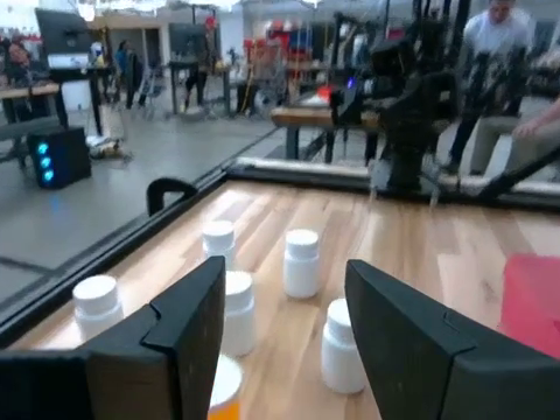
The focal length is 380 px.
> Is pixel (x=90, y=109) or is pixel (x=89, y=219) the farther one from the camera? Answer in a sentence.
Between pixel (x=90, y=109) and pixel (x=89, y=219), the one lying at greater depth is pixel (x=90, y=109).
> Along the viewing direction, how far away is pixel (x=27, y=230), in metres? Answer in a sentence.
The depth of pixel (x=27, y=230) is 2.29 meters.
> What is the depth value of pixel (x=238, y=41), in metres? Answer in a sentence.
The estimated depth of pixel (x=238, y=41) from the camera is 4.31 meters.
